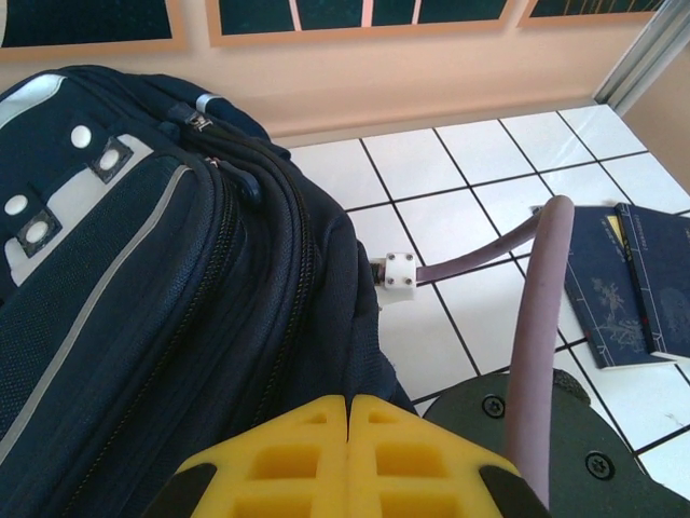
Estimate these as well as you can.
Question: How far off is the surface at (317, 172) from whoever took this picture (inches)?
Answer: Roughly 18.4 inches

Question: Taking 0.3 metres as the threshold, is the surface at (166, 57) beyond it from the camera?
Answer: Yes

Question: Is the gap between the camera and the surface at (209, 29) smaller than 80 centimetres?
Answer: Yes

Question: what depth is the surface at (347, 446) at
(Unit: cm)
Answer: Roughly 6.9 centimetres

